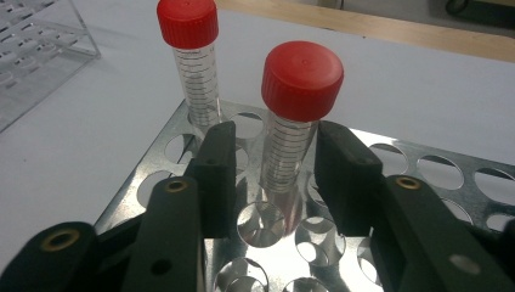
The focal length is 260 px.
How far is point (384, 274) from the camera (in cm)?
7.2
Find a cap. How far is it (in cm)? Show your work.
Pixel: (303, 74)
Edges: (294, 119), (309, 42)
Apparent span = √((309 - 294)² + (119 - 42)²) = 78 px
True span ≈ 2.1 cm
Depth = focal length · true span / apparent span = 260 · 2.1 / 78 = 7.0 cm
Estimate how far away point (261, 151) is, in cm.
11.5
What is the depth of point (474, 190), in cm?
11.2
